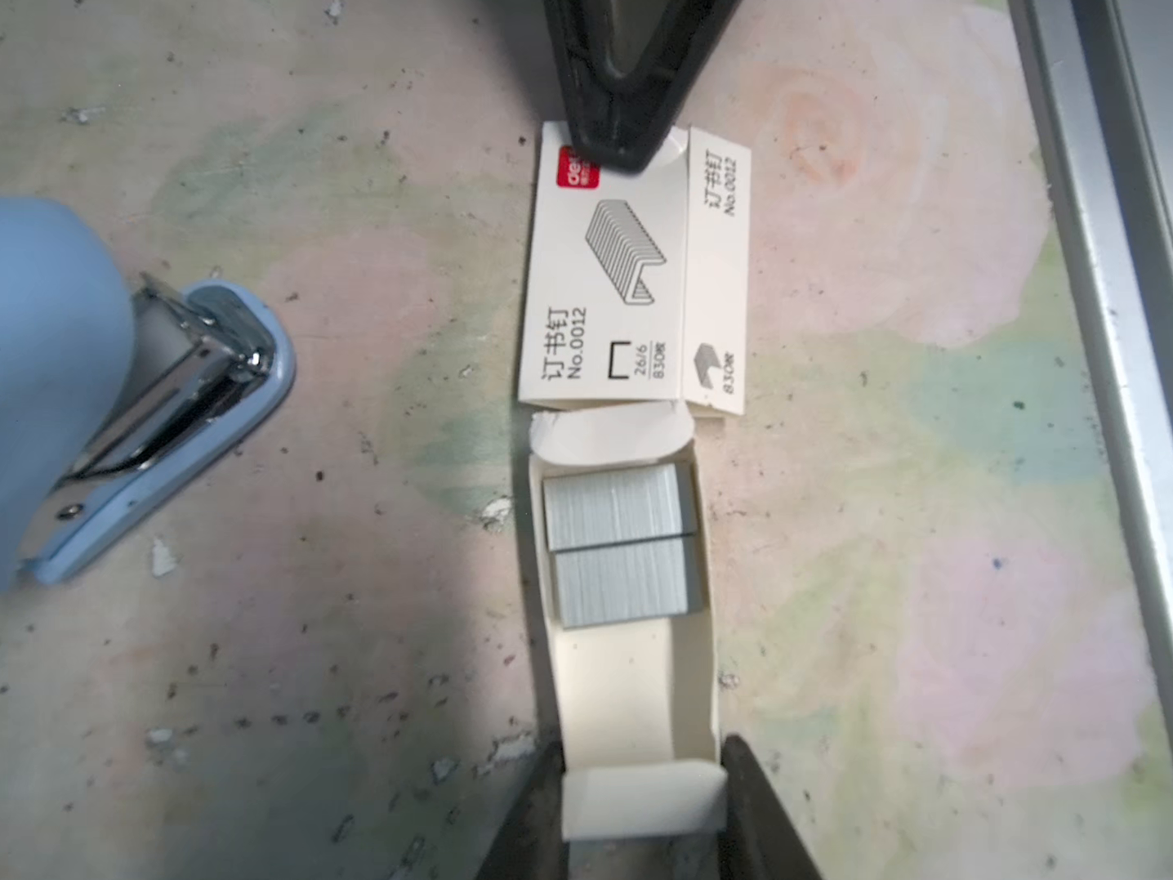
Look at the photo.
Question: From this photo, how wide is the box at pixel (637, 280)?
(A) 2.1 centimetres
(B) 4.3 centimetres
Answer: (B) 4.3 centimetres

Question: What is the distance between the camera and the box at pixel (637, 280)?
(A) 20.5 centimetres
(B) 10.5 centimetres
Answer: (B) 10.5 centimetres

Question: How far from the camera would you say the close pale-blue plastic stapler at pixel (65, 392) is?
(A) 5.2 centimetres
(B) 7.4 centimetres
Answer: (B) 7.4 centimetres

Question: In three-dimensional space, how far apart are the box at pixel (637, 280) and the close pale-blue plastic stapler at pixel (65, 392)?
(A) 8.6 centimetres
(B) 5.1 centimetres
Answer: (A) 8.6 centimetres

